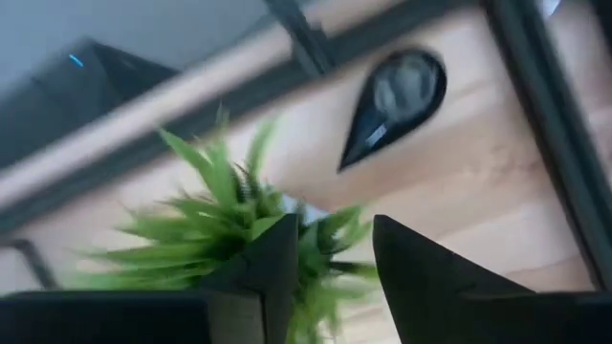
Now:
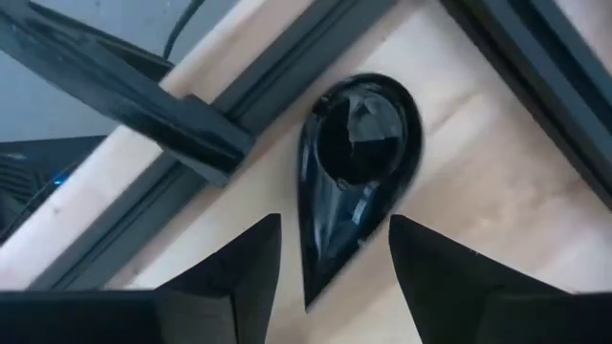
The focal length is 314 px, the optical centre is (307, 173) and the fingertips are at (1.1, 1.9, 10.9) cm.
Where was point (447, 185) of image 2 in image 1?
[450, 139]
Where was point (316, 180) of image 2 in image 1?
[368, 106]
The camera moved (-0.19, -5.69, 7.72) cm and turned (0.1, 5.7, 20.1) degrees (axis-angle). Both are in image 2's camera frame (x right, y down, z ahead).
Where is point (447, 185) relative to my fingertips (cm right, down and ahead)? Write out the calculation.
In image 1: (450, 139)
Lens distortion: small
With the camera's turn undone = (450, 139) rotated by (-0.1, -5.7, -20.1) degrees = (395, 101)
Parallax in y = 101 − 185 = -84 px
Pixels from centre = 101 − 173 = -72 px
Depth = (focal length × move down − pixels from centre × move ahead) ÷ parallax = (314 × (-5.69) − (-72) × 7.72) ÷ (-84) = (-1786.66 − (-555.84)) ÷ (-84) = -1230.82 ÷ (-84) = 14.7 cm
Right of the camera = (x − centre x) × depth ÷ focal length = (447 − 307) × 14.7 ÷ 314 = 6.6 cm
Down from the camera = (y − centre y) × depth ÷ focal length = (185 − 173) × 14.7 ÷ 314 = 0.6 cm
Offset = (right, down, depth) − fingertips = (6.6, 0.6, 14.7) − (1.1, 1.9, 10.9) = (5.5, -1.3, 3.8) cm
Is that point where the fingertips would close? no
